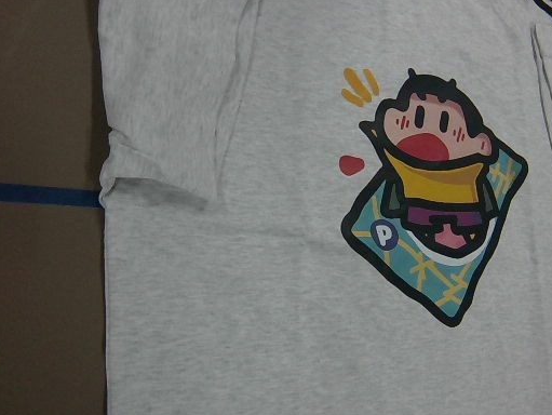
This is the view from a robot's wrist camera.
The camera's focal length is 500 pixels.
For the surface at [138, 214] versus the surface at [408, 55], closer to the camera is the surface at [138, 214].
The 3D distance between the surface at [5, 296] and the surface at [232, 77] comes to 20 centimeters.
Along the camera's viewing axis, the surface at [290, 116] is 37 centimeters out.
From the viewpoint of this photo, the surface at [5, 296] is 27 centimeters away.
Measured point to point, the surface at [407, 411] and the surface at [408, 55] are 29 centimeters apart.
